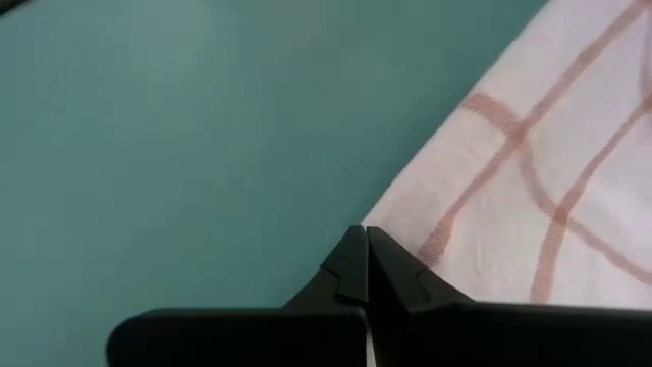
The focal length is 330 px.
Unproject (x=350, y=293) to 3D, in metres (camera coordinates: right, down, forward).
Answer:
(0.004, 0.021, 0.064)

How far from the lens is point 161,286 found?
0.440ft

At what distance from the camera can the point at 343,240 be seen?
3.64 inches

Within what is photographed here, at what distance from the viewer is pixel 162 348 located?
3.6cm

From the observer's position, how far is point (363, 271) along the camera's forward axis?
74mm

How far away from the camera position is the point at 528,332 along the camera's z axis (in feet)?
0.114

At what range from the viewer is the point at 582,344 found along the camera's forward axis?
35 millimetres

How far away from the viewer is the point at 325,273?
2.84 inches

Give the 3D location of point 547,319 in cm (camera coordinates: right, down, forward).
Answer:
(2.3, 1.4, 3.5)

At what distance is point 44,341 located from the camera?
125 millimetres

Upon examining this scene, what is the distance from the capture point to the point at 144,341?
0.035 m

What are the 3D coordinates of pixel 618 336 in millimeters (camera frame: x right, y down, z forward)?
(31, 16, 35)
